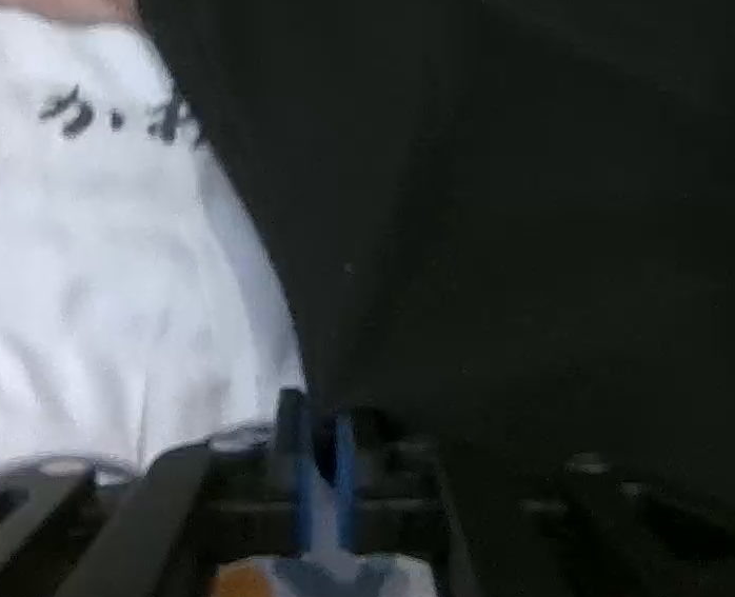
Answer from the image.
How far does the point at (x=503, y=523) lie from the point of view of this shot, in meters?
0.084 m
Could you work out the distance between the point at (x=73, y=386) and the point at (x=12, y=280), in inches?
1.1 in
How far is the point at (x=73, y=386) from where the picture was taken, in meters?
0.164 m
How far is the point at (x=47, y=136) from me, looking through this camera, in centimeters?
18.1 cm
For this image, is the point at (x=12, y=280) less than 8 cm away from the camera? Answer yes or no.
no
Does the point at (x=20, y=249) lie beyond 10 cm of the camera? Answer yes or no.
yes
